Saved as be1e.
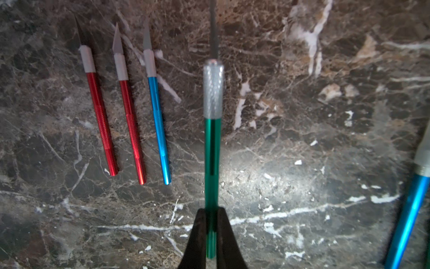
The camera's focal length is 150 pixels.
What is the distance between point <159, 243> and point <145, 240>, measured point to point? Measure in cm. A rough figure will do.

2 centimeters.

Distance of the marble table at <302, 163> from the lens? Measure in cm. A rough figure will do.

13 centimeters.

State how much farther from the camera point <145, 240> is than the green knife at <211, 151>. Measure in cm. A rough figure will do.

10 centimeters.

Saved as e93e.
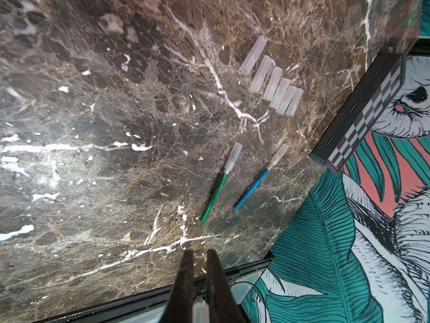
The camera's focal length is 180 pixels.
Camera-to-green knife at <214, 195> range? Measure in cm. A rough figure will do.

30 centimeters.

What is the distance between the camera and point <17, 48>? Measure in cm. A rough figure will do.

10 centimeters.

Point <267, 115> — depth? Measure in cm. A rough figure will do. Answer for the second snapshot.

29 centimeters.

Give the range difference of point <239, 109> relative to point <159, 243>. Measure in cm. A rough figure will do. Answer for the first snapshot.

-4 centimeters.

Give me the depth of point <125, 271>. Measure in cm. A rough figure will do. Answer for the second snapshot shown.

27 centimeters.

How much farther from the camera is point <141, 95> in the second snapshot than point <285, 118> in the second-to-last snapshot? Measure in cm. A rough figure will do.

4 centimeters.

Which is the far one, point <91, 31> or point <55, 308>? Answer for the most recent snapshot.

Point <55, 308>.

